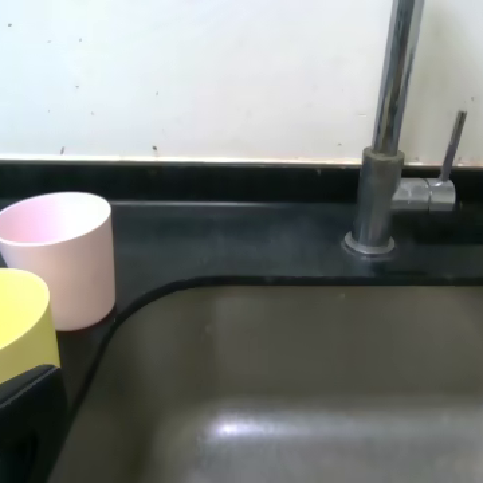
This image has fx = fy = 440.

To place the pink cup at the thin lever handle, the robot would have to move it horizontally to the right in the image.
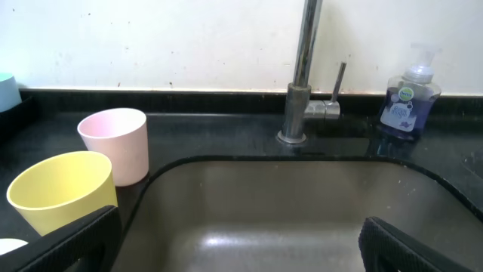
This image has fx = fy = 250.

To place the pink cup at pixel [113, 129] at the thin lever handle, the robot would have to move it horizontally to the right in the image.
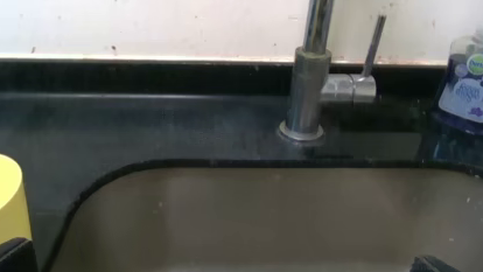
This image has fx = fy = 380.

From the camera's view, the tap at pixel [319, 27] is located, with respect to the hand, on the right.
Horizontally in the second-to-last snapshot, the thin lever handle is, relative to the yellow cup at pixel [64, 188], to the right.
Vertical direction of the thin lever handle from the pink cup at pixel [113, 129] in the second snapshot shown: up
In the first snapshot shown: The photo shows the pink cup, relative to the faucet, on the left.
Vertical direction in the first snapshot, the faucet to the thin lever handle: up.
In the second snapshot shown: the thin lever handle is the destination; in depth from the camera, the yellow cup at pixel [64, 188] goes farther
